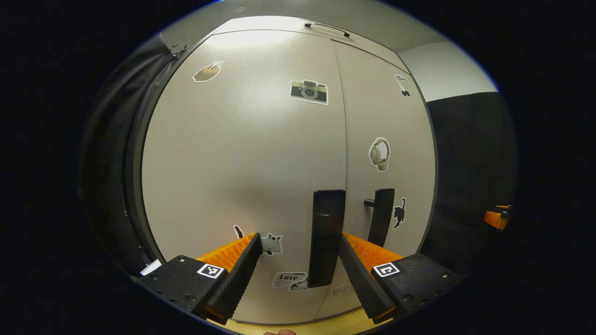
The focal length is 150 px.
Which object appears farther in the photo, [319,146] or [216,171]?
[319,146]

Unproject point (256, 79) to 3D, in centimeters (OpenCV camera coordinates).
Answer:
(-5.1, -13.0, 15.0)

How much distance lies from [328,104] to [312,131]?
0.050m

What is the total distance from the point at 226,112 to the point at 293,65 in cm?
12.1

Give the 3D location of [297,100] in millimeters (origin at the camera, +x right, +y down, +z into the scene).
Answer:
(1, -95, 161)

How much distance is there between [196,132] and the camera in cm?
13.5

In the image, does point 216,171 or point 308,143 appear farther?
point 308,143

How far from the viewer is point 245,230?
0.146 m

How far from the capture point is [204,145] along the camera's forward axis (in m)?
0.138

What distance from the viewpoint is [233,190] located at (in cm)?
14.5

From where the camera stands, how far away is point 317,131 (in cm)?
16.5

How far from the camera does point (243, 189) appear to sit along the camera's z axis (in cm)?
14.7

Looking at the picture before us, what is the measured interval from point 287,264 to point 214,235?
0.099 metres

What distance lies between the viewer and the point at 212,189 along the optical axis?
14.0 centimetres

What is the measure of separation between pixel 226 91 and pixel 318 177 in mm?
162

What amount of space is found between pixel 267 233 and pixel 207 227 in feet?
0.234

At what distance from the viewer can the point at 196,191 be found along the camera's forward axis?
0.444 feet

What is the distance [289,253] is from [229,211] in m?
0.092

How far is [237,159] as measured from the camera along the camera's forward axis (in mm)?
146

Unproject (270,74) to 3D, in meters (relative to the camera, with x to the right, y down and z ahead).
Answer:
(-0.034, -0.140, 0.154)
